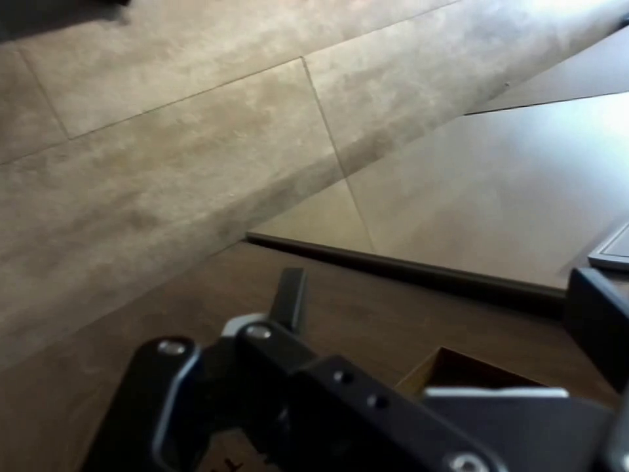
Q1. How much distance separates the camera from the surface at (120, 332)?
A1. roughly 62.0 centimeters

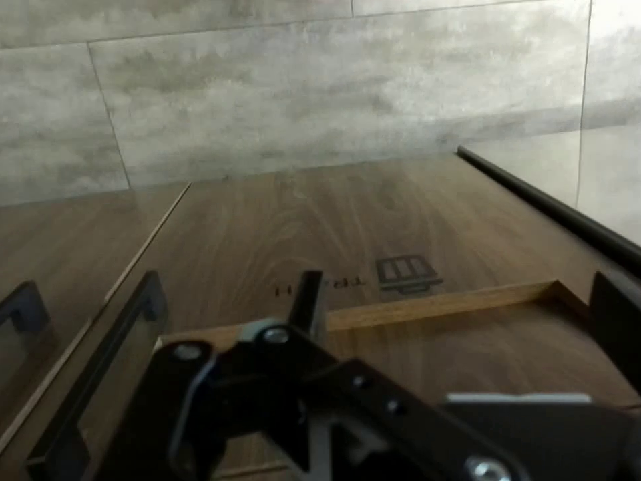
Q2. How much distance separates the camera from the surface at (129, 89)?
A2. roughly 83.5 centimeters

